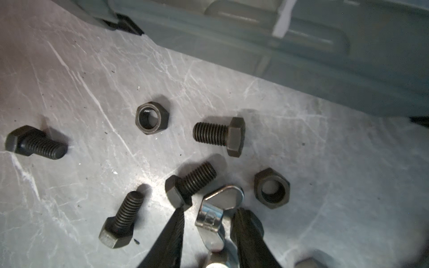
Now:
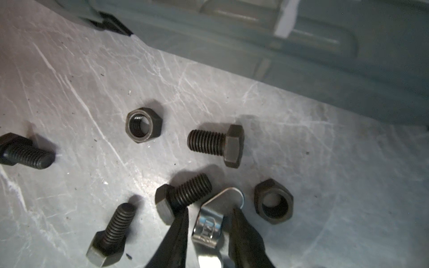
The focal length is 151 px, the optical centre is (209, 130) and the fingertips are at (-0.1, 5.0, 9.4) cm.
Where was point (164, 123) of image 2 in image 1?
[171, 117]
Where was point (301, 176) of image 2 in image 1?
[298, 166]
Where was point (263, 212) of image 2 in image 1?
[263, 198]
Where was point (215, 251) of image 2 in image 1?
[218, 234]
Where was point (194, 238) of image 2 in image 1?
[197, 225]
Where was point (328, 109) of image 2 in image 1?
[323, 104]
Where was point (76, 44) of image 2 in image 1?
[89, 42]
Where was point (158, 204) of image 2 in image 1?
[168, 192]
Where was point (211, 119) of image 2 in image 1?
[215, 112]
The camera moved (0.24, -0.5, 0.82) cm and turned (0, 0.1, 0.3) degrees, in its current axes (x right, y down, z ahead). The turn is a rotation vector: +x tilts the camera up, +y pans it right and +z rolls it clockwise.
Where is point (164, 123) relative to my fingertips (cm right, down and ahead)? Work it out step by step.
In image 1: (171, 117)
Lens distortion: small
Without the rotation = (171, 117) rotated by (0, -0.1, -0.3) degrees = (171, 117)
Shift in x = 171 - 164 = 7 px, too small to triangulate
Estimated depth ≈ 11.0 cm
Right of the camera = (x - centre x) · depth / focal length = (164 - 209) · 11.0 / 151 = -3.3 cm
Down from the camera = (y - centre y) · depth / focal length = (123 - 130) · 11.0 / 151 = -0.5 cm
From the fingertips = (right, down, depth) - fingertips = (-3.3, -0.5, 11.0) - (-0.1, 5.0, 9.4) = (-3.2, -5.5, 1.6) cm
If I closed now, would that point be between the fingertips? no
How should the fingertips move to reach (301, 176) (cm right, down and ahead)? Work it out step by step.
In image 1: (298, 166)
Lens distortion: small
Without the rotation = (298, 166) rotated by (0, -0.1, -0.3) degrees = (298, 165)
Shift in y = 165 - 176 = -11 px
Pixels from centre = 165 - 130 = 35 px
Depth = (focal length · move down - pixels from centre · move ahead) / shift = (151 · (-0.5) - 35 · 0.82) / (-11) = (-75.5 - 28.7) / (-11) = -104.2 / (-11) = 9.5 cm
Right of the camera = (x - centre x) · depth / focal length = (301 - 209) · 9.5 / 151 = 5.8 cm
Down from the camera = (y - centre y) · depth / focal length = (176 - 130) · 9.5 / 151 = 2.9 cm
From the fingertips = (right, down, depth) - fingertips = (5.8, 2.9, 9.5) - (-0.1, 5.0, 9.4) = (5.9, -2.1, 0.1) cm
If I closed now, would that point be between the fingertips? no
